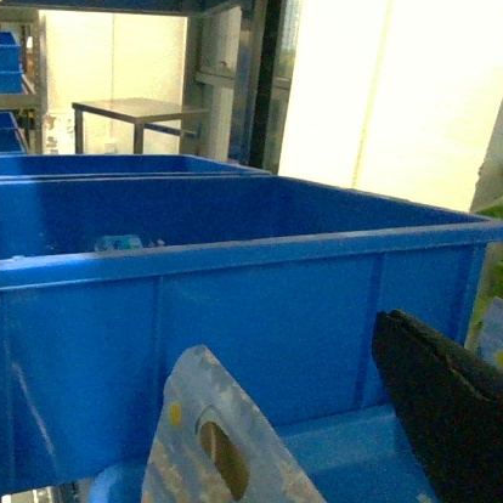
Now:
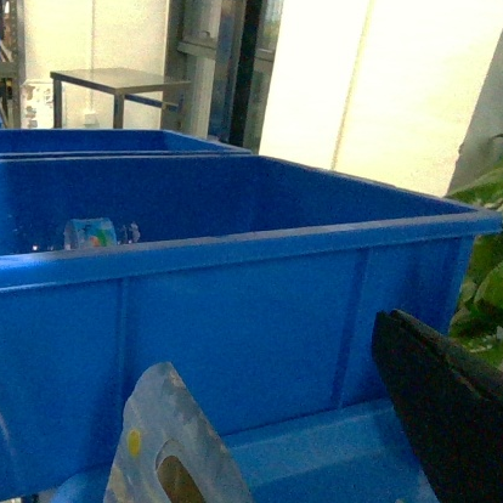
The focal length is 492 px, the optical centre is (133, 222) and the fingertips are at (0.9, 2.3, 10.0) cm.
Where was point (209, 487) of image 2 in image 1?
[243, 440]
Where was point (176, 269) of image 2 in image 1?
[206, 269]
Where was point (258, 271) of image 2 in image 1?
[279, 273]
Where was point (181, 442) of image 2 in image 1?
[218, 407]
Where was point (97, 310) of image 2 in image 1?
[136, 306]
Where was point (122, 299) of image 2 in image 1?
[157, 297]
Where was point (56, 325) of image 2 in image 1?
[98, 318]
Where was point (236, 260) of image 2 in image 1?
[259, 262]
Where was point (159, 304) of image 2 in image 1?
[190, 303]
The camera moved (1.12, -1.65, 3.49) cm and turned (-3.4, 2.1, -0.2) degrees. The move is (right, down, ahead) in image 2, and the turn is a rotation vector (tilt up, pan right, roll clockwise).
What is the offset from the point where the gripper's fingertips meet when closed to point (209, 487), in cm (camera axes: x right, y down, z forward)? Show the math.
In image 1: (243, 440)
Lens distortion: small
With the camera's turn undone = (243, 440) rotated by (3.4, -2.1, 0.2) degrees = (221, 405)
Parallax in y = 405 - 487 = -82 px
Pixels from centre = 405 - 222 = 183 px
Depth = (focal length * move down - pixels from centre * move ahead) / parallax = (492 * (-1.65) - 183 * 3.49) / (-82) = (-811.8 - 638.67) / (-82) = -1450.47 / (-82) = 17.7 cm
Right of the camera ≈ 2.7 cm
Down from the camera ≈ 9.7 cm
From the fingertips = (right, down, depth) - fingertips = (2.7, 9.7, 17.7) - (0.9, 2.3, 10.0) = (1.8, 7.4, 7.7) cm
Between the fingers? no
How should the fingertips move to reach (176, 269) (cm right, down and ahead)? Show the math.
In image 1: (206, 269)
Lens distortion: small
With the camera's turn undone = (206, 269) rotated by (3.4, -2.1, 0.2) degrees = (187, 240)
Parallax in y = 240 - 269 = -29 px
Pixels from centre = 240 - 222 = 18 px
Depth = (focal length * move down - pixels from centre * move ahead) / parallax = (492 * (-1.65) - 18 * 3.49) / (-29) = (-811.8 - 62.82) / (-29) = -874.62 / (-29) = 30.2 cm
Right of the camera = (x - centre x) * depth / focal length = (176 - 133) * 30.2 / 492 = 2.6 cm
Down from the camera = (y - centre y) * depth / focal length = (269 - 222) * 30.2 / 492 = 2.9 cm
From the fingertips = (right, down, depth) - fingertips = (2.6, 2.9, 30.2) - (0.9, 2.3, 10.0) = (1.7, 0.6, 20.2) cm
Between the fingers? no
